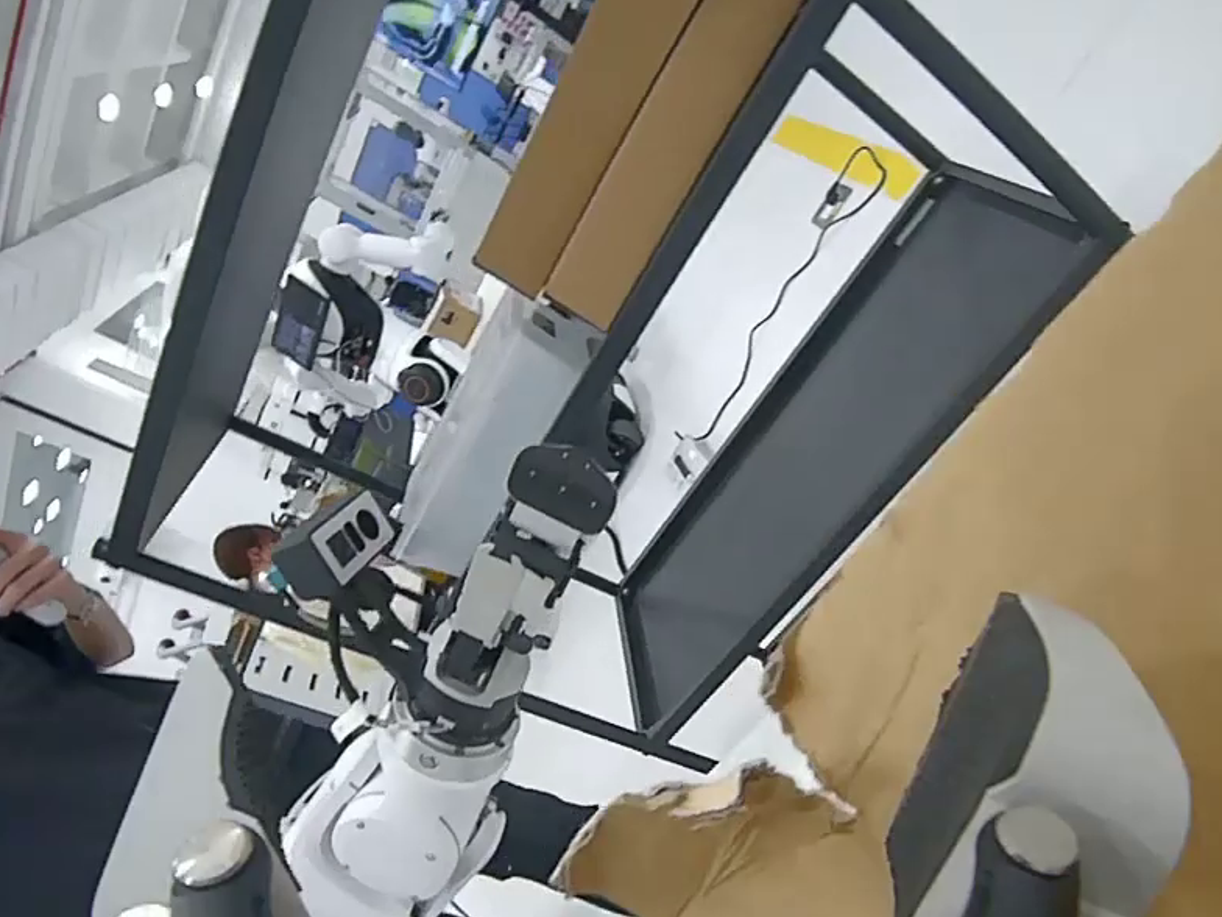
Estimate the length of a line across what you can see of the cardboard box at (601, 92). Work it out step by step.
Physical size ≈ 6.4 cm
Edge pixels: (562, 72), (637, 111)
Apparent size = √((637 − 562)² + (111 − 72)²) = 85 px
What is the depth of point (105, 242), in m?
4.39
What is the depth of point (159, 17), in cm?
438.3
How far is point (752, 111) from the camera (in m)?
0.57
